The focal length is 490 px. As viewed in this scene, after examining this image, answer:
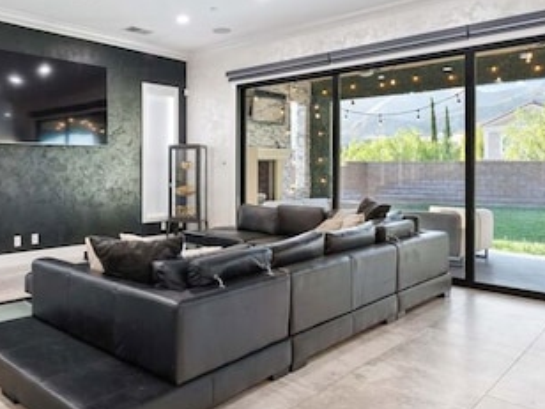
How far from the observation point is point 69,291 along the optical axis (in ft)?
8.70

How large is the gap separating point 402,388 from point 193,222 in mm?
4958

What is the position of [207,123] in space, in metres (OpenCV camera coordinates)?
(-1.05, -1.27, 7.54)

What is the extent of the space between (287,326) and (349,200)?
143 inches

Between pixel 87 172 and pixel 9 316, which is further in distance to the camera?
pixel 87 172

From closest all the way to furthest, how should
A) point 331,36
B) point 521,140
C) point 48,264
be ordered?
point 48,264 → point 521,140 → point 331,36

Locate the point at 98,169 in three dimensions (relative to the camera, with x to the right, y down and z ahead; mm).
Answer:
(-2425, -491, 6432)

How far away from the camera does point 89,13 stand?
17.9 feet

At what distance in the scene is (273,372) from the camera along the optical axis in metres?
2.83

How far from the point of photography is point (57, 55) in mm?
5862

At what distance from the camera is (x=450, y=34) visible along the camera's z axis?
17.6 feet

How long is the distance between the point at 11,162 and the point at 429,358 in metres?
4.83

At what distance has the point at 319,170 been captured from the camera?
261 inches

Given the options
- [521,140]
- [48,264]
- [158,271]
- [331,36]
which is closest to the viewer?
[158,271]

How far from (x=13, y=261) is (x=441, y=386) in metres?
4.78

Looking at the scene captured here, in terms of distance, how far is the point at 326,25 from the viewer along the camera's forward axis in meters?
6.26

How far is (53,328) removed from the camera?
2.78 meters

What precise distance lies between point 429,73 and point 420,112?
1.40 feet

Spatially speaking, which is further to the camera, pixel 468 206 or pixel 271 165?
pixel 271 165

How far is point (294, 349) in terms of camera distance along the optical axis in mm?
2988

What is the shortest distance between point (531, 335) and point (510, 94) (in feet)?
8.06

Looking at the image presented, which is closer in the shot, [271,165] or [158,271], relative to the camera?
[158,271]

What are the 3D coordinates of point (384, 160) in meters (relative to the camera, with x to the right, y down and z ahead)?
(1.26, -0.53, 6.11)
